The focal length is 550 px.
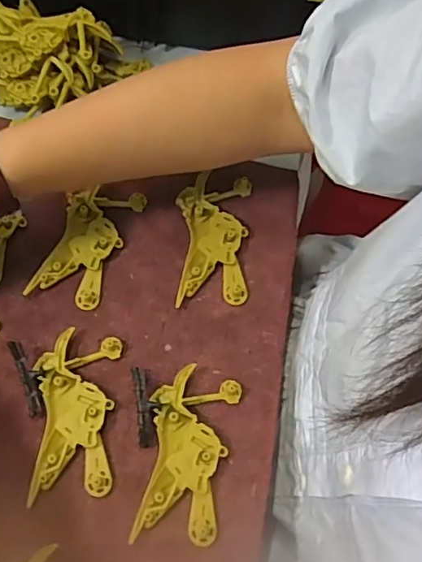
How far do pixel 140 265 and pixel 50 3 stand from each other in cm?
23.8

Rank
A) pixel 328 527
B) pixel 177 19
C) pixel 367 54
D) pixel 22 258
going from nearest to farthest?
pixel 367 54 < pixel 328 527 < pixel 22 258 < pixel 177 19

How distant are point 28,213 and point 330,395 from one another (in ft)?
0.792

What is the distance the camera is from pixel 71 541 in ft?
1.040

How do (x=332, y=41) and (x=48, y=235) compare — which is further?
(x=48, y=235)

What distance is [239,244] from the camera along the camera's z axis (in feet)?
1.300

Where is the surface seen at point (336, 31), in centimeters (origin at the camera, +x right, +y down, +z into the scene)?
(6.4, -13.0, 28.7)

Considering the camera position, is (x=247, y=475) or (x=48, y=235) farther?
(x=48, y=235)

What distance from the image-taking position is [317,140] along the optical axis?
29.8cm

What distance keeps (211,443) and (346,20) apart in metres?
0.251

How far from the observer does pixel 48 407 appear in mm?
340

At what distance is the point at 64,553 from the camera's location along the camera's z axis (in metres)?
0.313

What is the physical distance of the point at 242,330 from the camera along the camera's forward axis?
37.9 centimetres

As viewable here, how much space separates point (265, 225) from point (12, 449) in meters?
0.232

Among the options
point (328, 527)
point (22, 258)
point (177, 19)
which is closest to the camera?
point (328, 527)

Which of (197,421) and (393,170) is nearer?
(393,170)

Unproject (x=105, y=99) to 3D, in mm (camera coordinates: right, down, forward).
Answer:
(-61, -104, 304)

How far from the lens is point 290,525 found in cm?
37.4

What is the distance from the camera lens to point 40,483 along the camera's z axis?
12.77 inches

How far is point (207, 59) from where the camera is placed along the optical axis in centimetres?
31.8

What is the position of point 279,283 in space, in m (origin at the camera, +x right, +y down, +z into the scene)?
(0.047, 0.001, 0.397)

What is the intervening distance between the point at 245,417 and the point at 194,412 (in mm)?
33

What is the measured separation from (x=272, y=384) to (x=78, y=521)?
14.7 cm
